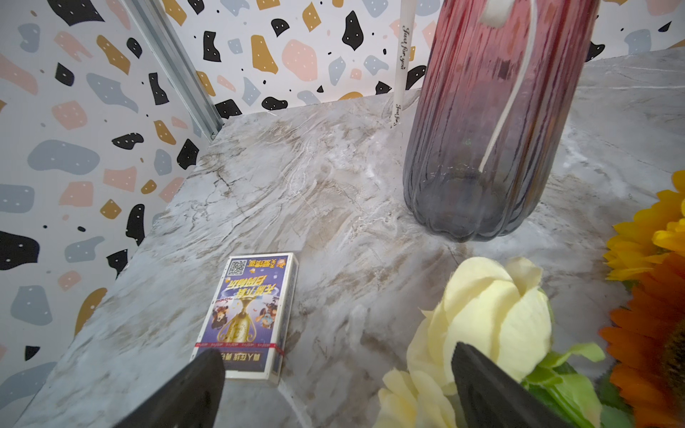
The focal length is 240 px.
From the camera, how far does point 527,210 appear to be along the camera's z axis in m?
0.173

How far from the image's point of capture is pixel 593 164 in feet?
0.746

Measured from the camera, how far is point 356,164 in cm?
29.4

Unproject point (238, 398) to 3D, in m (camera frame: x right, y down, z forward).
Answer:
(-0.066, 0.109, 0.158)

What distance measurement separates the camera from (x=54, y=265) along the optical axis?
0.855 feet

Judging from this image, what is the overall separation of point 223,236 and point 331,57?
1.003ft

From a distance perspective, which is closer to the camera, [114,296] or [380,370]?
[380,370]

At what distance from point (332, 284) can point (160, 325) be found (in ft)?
0.495

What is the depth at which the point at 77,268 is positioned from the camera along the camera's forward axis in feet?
0.908

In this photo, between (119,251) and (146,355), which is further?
(119,251)

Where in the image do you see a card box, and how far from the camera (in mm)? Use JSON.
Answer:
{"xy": [248, 315], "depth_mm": 176}

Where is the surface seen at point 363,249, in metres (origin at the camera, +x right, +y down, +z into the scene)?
(0.023, 0.023, 0.215)

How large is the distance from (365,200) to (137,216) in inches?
13.15

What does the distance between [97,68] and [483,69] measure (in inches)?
17.76

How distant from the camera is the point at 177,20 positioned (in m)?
0.346

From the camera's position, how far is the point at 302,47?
370 mm

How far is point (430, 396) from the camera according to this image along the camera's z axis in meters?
0.114

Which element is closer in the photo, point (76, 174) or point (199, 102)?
point (76, 174)
